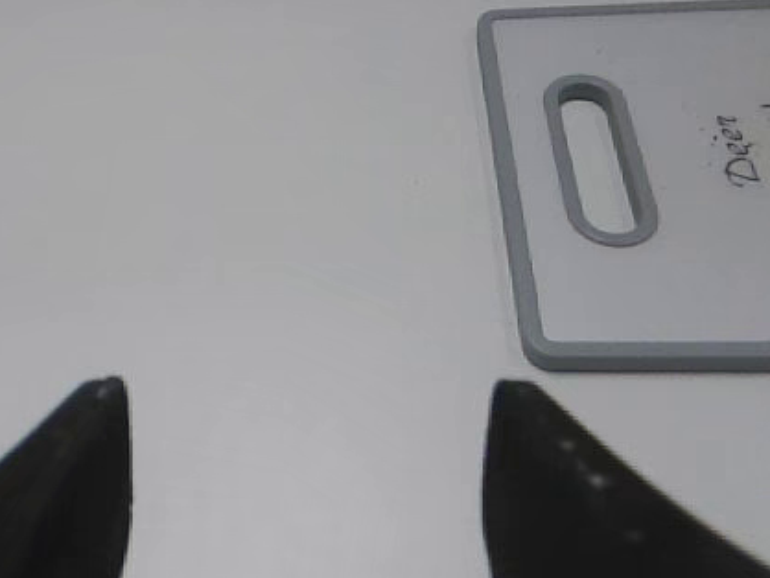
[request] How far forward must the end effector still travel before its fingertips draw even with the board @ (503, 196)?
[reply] 300 mm
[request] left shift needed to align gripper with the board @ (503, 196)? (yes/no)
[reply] No
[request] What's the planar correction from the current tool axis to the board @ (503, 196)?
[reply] 97 mm right, 72 mm down
